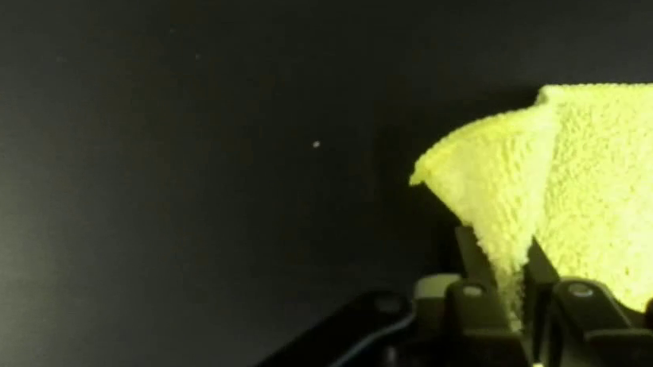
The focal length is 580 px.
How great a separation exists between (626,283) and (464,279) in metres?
0.070

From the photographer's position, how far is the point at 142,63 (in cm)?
16.8

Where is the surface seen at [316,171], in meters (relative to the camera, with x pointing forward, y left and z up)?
(0.171, 0.003, 0.003)

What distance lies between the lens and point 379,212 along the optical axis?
0.565ft

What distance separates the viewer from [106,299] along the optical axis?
0.566 ft

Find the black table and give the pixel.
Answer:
(141, 103)

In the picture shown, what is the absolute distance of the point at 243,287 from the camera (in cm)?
17.3

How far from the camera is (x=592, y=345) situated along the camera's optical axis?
100 millimetres

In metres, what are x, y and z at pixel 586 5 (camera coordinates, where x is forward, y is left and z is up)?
(0.169, -0.078, 0.054)

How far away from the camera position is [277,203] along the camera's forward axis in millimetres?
171

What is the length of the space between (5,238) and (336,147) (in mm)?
94

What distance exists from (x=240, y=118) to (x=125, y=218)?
0.140 feet

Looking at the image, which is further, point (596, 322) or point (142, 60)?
point (142, 60)

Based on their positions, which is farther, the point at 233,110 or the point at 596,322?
the point at 233,110

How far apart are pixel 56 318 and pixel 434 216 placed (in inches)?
4.37

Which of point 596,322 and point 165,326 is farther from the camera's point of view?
point 165,326

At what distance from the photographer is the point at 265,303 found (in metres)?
0.174

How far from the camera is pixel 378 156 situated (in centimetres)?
17.1
